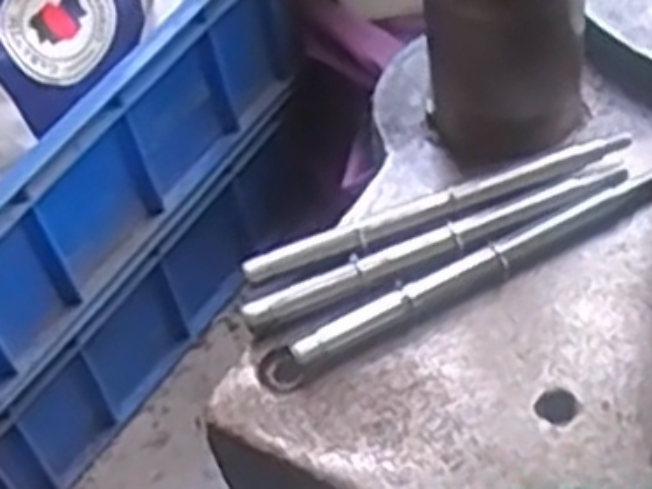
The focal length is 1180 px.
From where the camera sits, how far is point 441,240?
0.459m

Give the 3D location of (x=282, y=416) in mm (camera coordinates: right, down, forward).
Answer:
(-16, 63, 434)

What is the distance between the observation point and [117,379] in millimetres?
916

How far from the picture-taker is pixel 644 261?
0.454m

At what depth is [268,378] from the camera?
44.4cm

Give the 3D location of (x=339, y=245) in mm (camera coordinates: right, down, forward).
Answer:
(6, 0, 464)

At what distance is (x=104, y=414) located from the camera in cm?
92.3

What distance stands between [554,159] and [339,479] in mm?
158

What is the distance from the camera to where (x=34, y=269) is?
0.795 metres

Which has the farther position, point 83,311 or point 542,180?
point 83,311

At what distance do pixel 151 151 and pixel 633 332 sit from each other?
1.602 ft

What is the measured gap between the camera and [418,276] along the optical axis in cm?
45.2

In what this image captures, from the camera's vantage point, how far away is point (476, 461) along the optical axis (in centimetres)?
41.1

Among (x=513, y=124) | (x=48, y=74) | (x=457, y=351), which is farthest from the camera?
(x=48, y=74)

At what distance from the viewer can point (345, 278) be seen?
1.493ft

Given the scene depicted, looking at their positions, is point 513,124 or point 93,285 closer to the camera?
point 513,124

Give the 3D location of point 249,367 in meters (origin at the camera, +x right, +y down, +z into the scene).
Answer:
(-0.028, 0.046, 0.443)

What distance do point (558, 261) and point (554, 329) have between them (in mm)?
32

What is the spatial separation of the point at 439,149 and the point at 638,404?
0.147 m

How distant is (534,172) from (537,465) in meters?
0.126

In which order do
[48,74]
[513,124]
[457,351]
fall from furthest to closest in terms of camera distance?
1. [48,74]
2. [513,124]
3. [457,351]

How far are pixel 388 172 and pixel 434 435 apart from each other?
0.127 metres

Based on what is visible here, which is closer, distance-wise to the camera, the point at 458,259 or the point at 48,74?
the point at 458,259
